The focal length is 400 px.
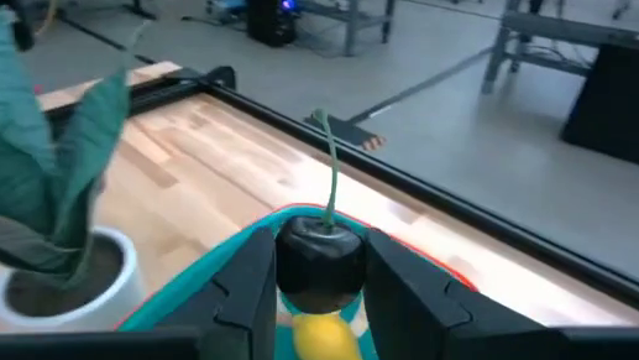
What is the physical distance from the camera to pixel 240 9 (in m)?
3.58

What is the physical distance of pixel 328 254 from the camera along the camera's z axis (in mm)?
99

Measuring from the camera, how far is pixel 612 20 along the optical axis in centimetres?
246.3

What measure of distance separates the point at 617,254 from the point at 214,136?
5.423ft

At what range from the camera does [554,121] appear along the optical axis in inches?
96.06

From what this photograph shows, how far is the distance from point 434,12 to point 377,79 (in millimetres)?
1881

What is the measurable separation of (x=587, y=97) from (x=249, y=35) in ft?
8.00

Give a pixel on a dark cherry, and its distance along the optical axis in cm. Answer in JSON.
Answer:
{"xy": [319, 259], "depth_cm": 9.9}

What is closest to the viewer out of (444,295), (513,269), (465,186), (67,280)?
(444,295)

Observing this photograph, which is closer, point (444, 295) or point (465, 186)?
point (444, 295)

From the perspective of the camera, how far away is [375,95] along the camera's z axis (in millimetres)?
2550

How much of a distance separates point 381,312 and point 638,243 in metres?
1.99

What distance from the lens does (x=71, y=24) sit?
3.38 meters

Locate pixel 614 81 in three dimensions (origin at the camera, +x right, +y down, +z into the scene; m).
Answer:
(1.407, -0.473, 2.005)

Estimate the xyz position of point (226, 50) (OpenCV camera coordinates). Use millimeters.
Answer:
(-716, -999, 3041)

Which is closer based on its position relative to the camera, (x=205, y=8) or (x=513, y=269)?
(x=513, y=269)

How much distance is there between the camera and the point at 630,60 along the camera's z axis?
1.94 meters

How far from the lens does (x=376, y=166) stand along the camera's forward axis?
0.52 metres
